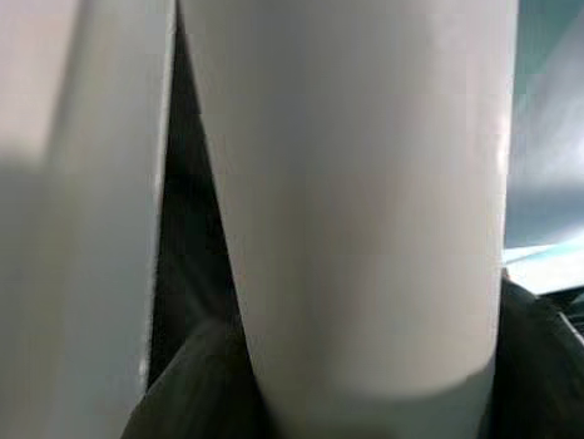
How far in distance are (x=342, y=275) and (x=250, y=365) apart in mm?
23

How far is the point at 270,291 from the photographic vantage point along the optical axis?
0.060 metres

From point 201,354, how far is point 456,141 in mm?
43

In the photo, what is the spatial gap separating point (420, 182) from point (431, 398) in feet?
0.087

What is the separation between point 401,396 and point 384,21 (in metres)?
0.042

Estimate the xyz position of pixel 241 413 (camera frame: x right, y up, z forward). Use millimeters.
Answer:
(-6, -24, 64)

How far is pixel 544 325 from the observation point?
0.220 feet

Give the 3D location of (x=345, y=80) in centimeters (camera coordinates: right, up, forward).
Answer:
(0.5, 1.4, 5.2)

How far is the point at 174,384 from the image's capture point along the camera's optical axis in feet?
0.215

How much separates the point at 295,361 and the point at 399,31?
0.039m

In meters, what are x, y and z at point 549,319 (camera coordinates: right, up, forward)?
(0.035, -0.014, 0.068)

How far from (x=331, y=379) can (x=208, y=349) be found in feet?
0.063

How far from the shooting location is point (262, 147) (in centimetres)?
5.6

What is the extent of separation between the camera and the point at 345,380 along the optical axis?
0.059m

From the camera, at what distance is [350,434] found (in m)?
0.062

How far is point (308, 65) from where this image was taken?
52mm

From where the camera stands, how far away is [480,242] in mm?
58

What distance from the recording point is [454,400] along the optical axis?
0.203 ft
